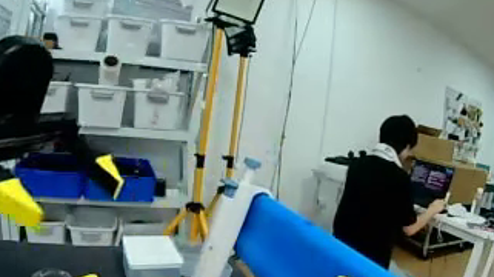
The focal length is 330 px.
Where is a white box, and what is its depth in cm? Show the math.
Pixel: (153, 260)
Endpoints: (123, 263), (182, 263)
Apparent size = 182 - 123 = 59 px
Actual size ≈ 10.8 cm
Depth = focal length × actual size / apparent size = 330 × 10.8 / 59 = 60.4 cm
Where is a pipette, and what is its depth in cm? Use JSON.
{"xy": [210, 257], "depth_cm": 32.9}
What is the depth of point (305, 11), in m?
2.559
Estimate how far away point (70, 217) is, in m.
1.981
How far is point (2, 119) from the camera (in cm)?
24.4
